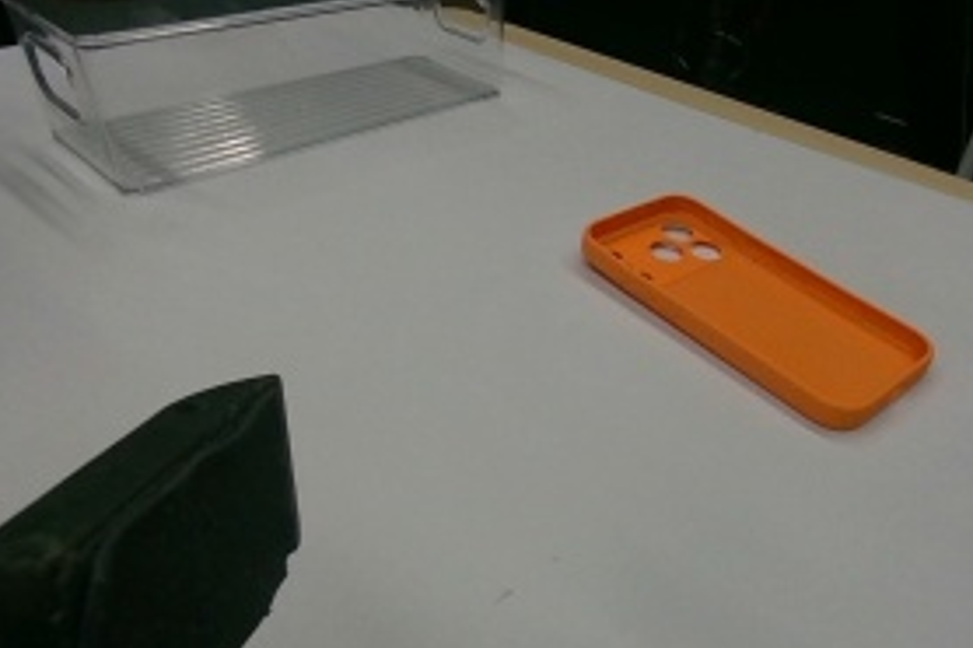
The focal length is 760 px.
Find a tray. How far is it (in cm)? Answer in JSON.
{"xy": [204, 68], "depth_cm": 36.5}
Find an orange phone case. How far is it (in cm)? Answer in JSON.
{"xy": [813, 345], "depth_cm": 32.1}
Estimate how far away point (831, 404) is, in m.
0.279
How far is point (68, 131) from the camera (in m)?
0.381
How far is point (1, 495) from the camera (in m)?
0.223
